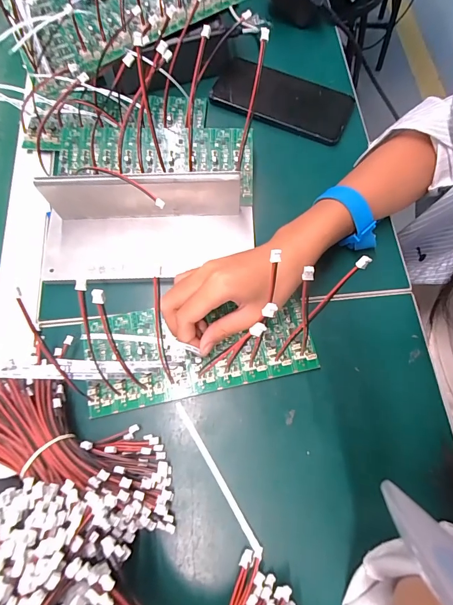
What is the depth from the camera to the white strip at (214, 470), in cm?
26.9
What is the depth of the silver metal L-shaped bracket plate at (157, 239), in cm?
30.6
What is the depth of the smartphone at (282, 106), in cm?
38.5
